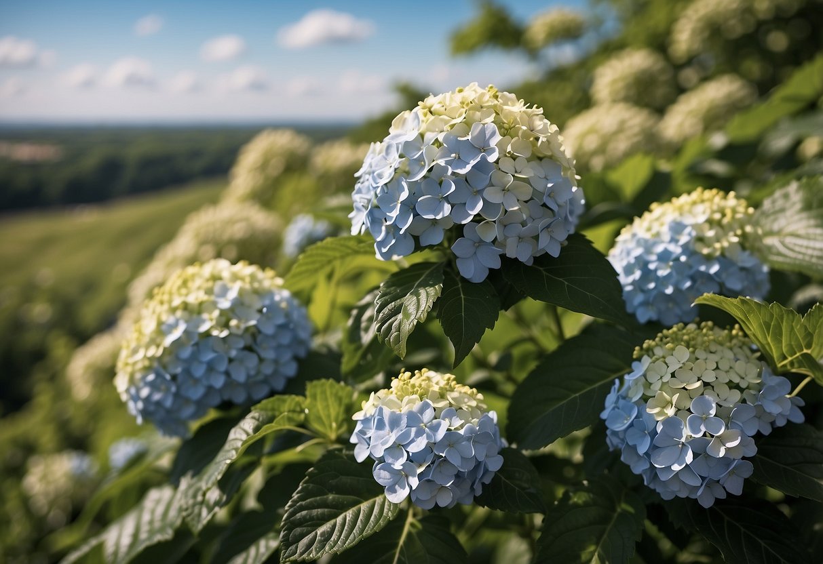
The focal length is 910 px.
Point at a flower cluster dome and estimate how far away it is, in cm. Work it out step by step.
Pixel: (469, 182)
Endpoints: (355, 184), (576, 181)
Apparent size = √((576 - 355)² + (184 - 181)²) = 221 px
Physical size ≈ 16.3 cm
Depth = focal length · physical size / apparent size = 910 · 16.3 / 221 = 67.1 cm
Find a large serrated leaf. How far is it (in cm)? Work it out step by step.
Pixel: (572, 281)
Endpoints: (505, 262), (633, 319)
Apparent size = √((633 - 505)² + (319 - 262)²) = 140 px
Physical size ≈ 10.6 cm
Depth = focal length · physical size / apparent size = 910 · 10.6 / 140 = 68.9 cm
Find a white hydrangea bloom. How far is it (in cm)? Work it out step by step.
Pixel: (209, 343)
Endpoints: (121, 395), (292, 297)
Apparent size = √((292 - 121)² + (395 - 297)²) = 197 px
Physical size ≈ 17.9 cm
Depth = focal length · physical size / apparent size = 910 · 17.9 / 197 = 82.7 cm
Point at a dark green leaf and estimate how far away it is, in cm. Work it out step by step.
Pixel: (570, 386)
Endpoints: (513, 440), (625, 332)
Apparent size = √((625 - 513)² + (440 - 332)²) = 156 px
Physical size ≈ 12.6 cm
Depth = focal length · physical size / apparent size = 910 · 12.6 / 156 = 73.5 cm
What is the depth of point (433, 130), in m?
0.68
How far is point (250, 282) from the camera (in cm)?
85.7
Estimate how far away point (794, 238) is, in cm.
84.1
